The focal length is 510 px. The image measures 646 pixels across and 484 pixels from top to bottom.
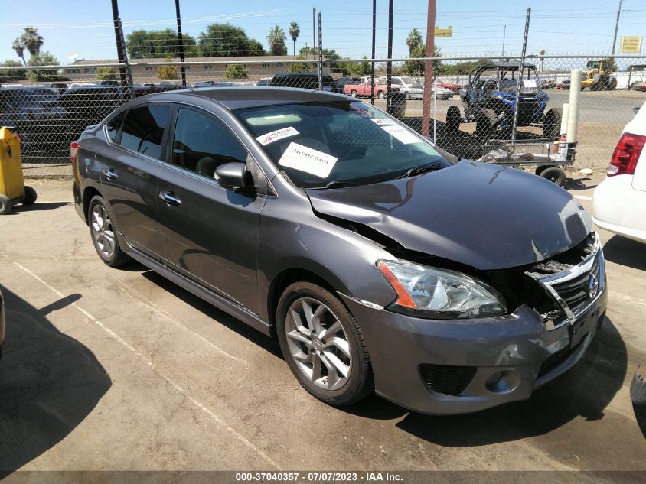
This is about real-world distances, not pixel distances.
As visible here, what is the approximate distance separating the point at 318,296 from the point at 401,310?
494 mm

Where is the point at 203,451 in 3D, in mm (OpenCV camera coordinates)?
(-605, 1059, 2566)

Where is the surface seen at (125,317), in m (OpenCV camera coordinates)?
(-1.56, 0.60, 4.03)

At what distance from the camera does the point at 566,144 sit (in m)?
7.67

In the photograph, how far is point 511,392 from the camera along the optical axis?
238 centimetres

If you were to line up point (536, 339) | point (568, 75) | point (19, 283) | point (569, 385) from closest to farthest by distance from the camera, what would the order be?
1. point (536, 339)
2. point (569, 385)
3. point (19, 283)
4. point (568, 75)

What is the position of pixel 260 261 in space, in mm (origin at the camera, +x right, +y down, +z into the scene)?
(-365, 112, 2976)

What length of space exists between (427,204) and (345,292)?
679 millimetres

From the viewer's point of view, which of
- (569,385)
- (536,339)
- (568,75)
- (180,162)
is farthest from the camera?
(568,75)

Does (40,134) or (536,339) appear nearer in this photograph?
(536,339)

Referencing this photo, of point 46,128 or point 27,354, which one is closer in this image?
point 27,354

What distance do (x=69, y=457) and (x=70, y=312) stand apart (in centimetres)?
183

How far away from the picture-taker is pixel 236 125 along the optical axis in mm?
3283

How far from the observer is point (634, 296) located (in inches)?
165

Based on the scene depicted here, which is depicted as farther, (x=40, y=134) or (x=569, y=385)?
(x=40, y=134)

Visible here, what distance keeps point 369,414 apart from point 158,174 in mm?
2330

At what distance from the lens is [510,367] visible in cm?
232

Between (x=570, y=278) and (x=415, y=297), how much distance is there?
2.68 feet

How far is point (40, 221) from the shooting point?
6.84 m

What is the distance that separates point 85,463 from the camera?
2505mm

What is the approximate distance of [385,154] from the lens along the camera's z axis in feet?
11.5

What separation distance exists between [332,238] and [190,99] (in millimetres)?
1892

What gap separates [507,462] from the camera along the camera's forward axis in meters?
2.43
